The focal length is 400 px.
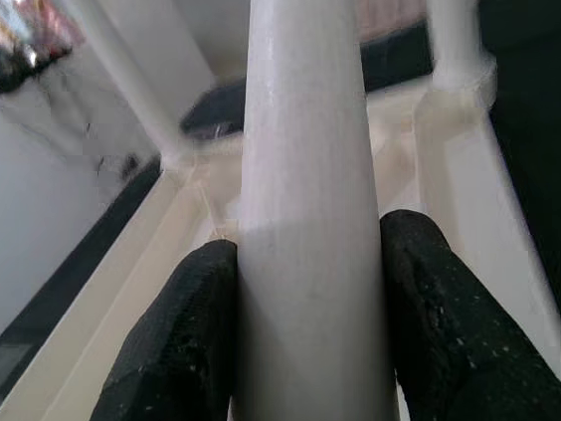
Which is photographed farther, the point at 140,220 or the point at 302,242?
the point at 140,220

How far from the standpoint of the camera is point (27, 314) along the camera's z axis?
1.352 ft

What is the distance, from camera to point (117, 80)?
37.3cm

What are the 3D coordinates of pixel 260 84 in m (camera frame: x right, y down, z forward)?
(-0.005, -0.030, 0.096)

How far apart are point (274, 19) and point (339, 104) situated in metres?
0.030

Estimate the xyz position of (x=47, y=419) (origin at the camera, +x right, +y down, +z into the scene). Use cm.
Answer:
(-15.0, 13.4, 25.8)

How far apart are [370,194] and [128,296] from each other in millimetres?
297

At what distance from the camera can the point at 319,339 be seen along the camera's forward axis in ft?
0.237

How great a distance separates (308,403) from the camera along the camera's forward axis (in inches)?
2.77

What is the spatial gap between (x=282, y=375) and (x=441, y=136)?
0.273 m

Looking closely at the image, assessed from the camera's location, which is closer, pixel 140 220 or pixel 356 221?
pixel 356 221

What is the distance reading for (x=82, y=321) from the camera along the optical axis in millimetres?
307

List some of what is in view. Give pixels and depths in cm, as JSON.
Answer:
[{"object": "leg", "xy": [307, 163], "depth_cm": 8.2}]

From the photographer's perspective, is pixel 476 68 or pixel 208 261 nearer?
pixel 208 261

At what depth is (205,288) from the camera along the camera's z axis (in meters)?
0.069

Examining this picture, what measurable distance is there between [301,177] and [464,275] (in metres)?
0.035

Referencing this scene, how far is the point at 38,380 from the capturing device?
0.901 ft

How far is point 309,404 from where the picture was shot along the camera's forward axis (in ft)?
0.231
